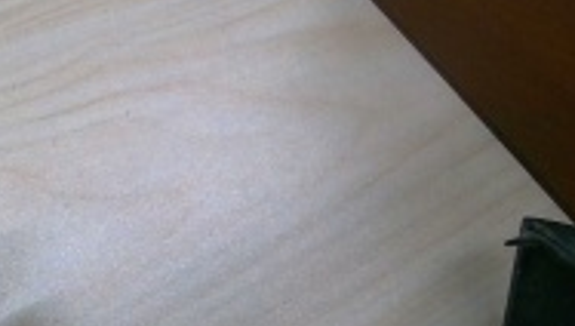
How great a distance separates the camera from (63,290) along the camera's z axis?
0.101 m

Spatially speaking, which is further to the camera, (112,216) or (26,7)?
(26,7)

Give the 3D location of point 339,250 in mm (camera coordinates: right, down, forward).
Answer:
(8, 15, 111)

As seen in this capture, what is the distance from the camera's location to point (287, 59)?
13.2 cm

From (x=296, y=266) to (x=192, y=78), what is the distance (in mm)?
42

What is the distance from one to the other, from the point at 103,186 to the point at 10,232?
0.68 inches

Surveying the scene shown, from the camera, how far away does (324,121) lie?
0.125 m

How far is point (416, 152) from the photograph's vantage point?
124 mm

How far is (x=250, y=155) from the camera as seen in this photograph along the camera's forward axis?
0.391 ft

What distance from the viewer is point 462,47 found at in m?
0.126

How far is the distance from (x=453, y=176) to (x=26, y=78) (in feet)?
0.263

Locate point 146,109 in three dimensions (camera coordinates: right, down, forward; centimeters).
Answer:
(-2.6, -1.0, 12.2)

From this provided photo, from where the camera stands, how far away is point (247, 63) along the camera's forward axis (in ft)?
0.429

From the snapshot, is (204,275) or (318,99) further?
(318,99)

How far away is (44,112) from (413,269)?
71 millimetres

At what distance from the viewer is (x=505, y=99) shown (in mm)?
122

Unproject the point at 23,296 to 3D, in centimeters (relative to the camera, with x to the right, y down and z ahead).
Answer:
(-4.2, 2.1, 10.0)

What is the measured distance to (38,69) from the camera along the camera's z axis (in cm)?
12.5

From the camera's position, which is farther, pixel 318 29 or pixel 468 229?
pixel 318 29

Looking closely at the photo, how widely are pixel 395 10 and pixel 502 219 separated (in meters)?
0.047

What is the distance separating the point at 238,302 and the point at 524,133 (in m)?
0.057
